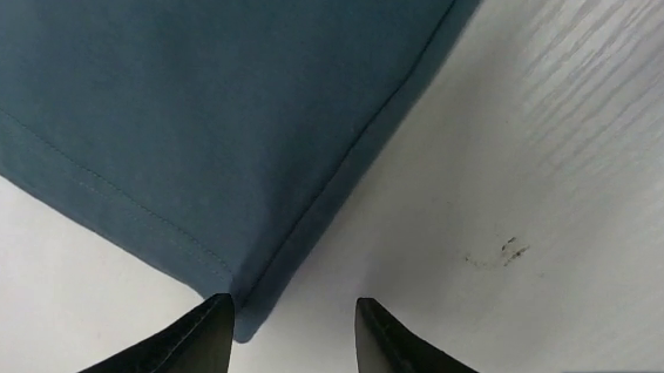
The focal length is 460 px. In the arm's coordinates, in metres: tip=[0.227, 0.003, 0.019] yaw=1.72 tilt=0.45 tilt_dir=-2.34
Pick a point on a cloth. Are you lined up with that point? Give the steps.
Cloth: pixel (200, 110)
Spot straight below the gripper: (302, 290)
Gap right in the image ≈ -0.029 m
Gap up in the image ≈ 0.059 m
Image right, in the arm's axes = (cos(yaw), sin(yaw)) = (cos(1.72), sin(1.72)) = (-0.149, 0.989)
Image up, in the arm's axes = (-sin(yaw), cos(yaw)) = (-0.989, -0.149)
Move = gap right × image right + gap up × image up = -0.029 × (-0.149, 0.989) + 0.059 × (-0.989, -0.149) = (-0.054, -0.037) m
Target = tip + move = (0.227, 0.003) + (-0.054, -0.037) = (0.173, -0.034) m
Distance to move = √((-0.054)² + (-0.037)²) = 0.065 m
Lined up (within 0.02 m)? 0.065 ≥ 0.02, so no
